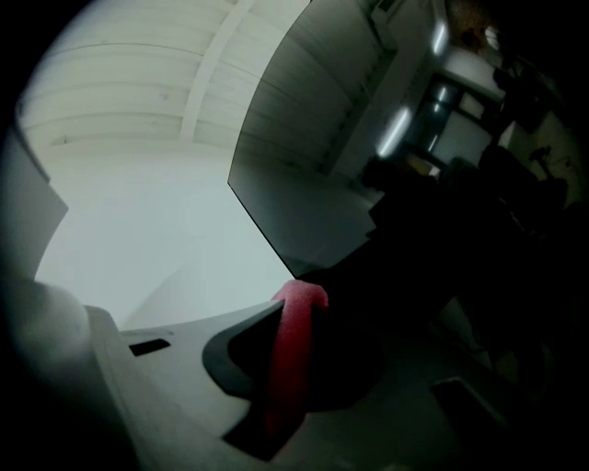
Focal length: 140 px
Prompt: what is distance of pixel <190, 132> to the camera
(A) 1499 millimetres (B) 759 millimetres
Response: B

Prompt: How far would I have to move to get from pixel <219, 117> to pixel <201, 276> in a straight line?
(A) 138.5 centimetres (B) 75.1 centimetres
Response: A

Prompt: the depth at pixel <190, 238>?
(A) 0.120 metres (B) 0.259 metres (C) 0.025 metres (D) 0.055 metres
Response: B

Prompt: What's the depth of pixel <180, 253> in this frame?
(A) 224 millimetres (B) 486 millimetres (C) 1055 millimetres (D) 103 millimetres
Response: A

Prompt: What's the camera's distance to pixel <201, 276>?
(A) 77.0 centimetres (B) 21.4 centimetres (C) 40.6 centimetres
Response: B

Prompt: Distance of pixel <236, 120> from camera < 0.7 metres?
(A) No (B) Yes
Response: A

